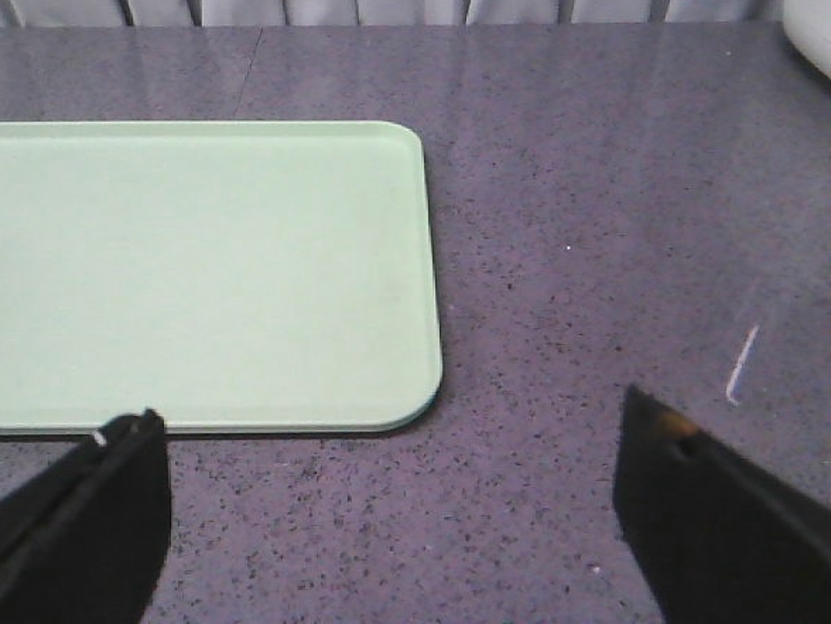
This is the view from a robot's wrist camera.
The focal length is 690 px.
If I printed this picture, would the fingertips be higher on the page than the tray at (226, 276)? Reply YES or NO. NO
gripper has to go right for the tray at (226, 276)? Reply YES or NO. NO
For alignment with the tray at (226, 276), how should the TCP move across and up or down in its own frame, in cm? 8.9 left, 7.3 down
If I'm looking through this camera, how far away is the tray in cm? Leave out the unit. 39.6
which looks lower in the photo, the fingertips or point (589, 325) the fingertips
